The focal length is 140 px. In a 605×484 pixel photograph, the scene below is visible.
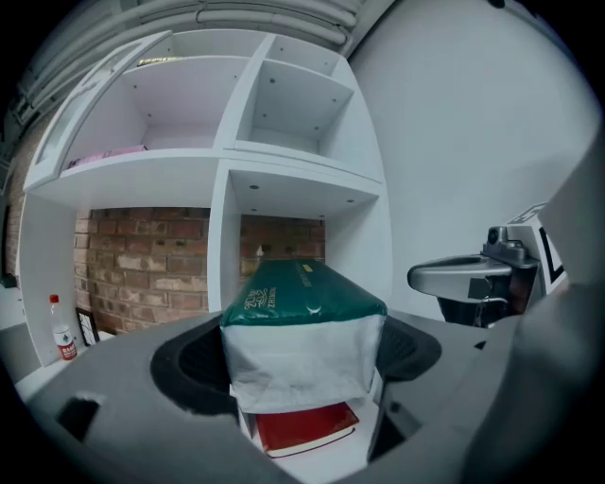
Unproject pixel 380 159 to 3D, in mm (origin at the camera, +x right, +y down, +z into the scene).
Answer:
(171, -182, 267)

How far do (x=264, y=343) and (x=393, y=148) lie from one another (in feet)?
2.712

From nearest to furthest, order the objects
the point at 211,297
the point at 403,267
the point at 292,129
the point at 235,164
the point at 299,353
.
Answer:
the point at 299,353 → the point at 211,297 → the point at 235,164 → the point at 292,129 → the point at 403,267

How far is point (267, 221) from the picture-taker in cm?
47.4

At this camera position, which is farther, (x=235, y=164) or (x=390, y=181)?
(x=390, y=181)

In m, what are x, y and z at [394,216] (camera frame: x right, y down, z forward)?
(0.414, -0.111, 0.576)

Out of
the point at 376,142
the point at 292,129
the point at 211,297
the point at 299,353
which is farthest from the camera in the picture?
the point at 292,129

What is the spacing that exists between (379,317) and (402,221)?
636 mm

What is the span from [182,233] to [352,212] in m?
0.503

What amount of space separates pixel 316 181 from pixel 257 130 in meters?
0.404

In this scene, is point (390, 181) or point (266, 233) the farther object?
point (390, 181)

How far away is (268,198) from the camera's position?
0.859 ft

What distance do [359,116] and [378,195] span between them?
23.3 centimetres

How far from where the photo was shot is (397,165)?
0.541 metres

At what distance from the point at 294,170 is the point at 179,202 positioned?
1.091 feet

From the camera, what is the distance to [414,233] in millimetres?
489

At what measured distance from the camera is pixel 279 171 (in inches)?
7.12

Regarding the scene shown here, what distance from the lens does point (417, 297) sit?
0.420 metres

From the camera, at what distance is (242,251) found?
44.1 centimetres

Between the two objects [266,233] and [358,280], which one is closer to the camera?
[358,280]

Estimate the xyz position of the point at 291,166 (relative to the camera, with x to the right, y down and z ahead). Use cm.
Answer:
(-1.6, -10.6, 18.8)

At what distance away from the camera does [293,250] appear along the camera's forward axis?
499mm

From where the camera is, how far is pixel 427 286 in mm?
117
